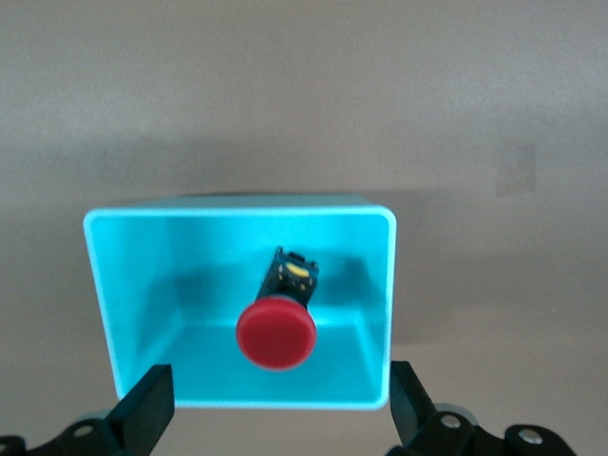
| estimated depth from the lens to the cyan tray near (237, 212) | 17 centimetres |
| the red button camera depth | 17 centimetres |
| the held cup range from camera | held cup not found |
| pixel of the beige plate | beige plate not visible |
